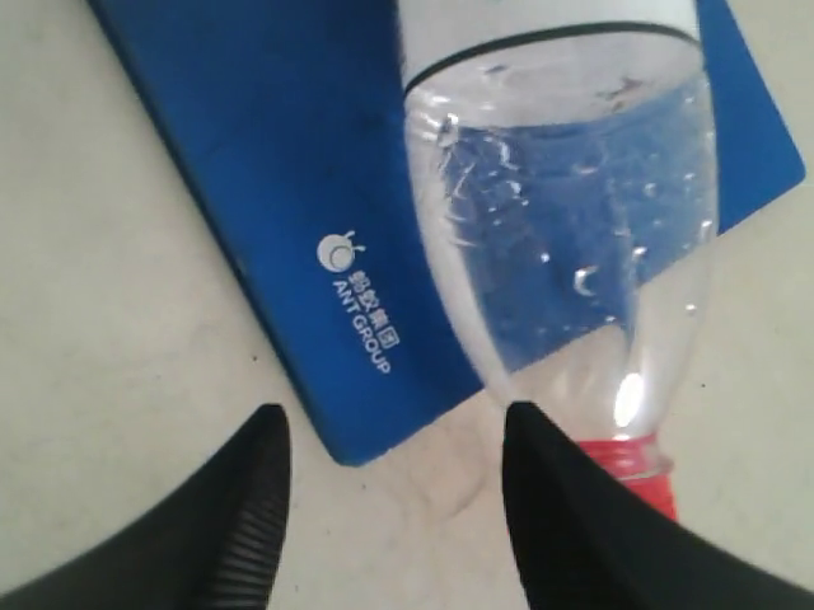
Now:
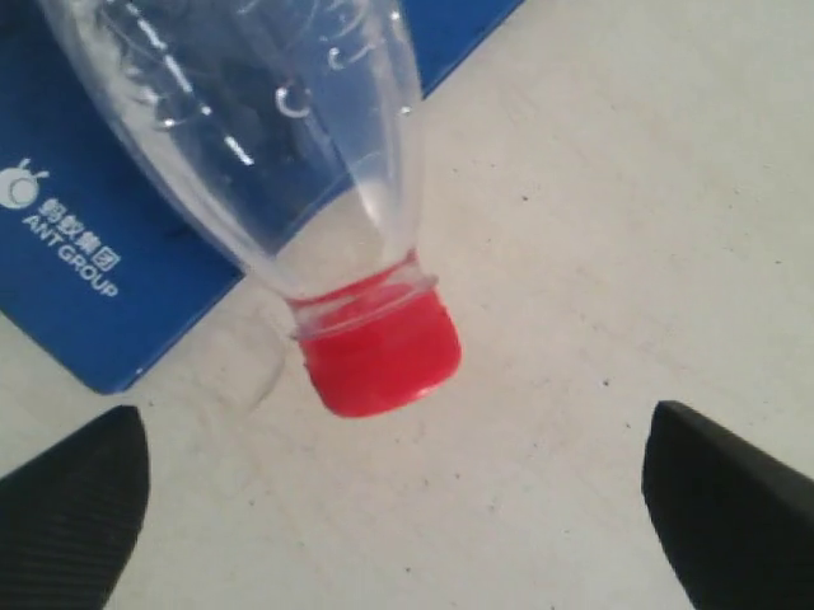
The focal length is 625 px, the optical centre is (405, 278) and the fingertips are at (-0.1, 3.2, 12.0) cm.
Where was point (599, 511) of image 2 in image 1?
out of view
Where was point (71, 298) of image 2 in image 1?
[351, 364]
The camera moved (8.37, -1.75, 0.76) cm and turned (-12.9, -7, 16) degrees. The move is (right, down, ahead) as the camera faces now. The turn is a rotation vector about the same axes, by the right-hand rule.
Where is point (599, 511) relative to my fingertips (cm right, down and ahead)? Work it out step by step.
Match in image 1: out of view, so can't triangulate
Depth by eye ~ 17.8 cm
Right of the camera = (x - centre x) * depth / focal length = (599 - 405) * 17.8 / 625 = 5.5 cm
Down from the camera = (y - centre y) * depth / focal length = (511 - 278) * 17.8 / 625 = 6.6 cm
From the fingertips = (right, down, depth) - fingertips = (5.5, 6.6, 17.8) - (-0.1, 3.2, 12.0) = (5.6, 3.4, 5.8) cm
Between the fingers? no
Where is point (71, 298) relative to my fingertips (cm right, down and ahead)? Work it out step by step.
Match in image 1: (351, 364)
Lens distortion: small
Without the rotation = (351, 364) rotated by (12.9, 7, -16) degrees = (433, 225)
Disparity in x = 433 - 71 = 362 px
Pixels from centre = 433 - 405 = 28 px
Depth = (focal length * move right - pixels from centre * move ahead) / disparity = (625 * 8.37 - 28 * 0.76) / 362 = (5231.25 - 21.28) / 362 = 5209.97 / 362 = 14.4 cm
Right of the camera = (x - centre x) * depth / focal length = (71 - 405) * 14.4 / 625 = -7.7 cm
Down from the camera = (y - centre y) * depth / focal length = (298 - 278) * 14.4 / 625 = 0.5 cm
From the fingertips = (right, down, depth) - fingertips = (-7.7, 0.5, 14.4) - (-0.1, 3.2, 12.0) = (-7.6, -2.7, 2.4) cm
Between the fingers? no
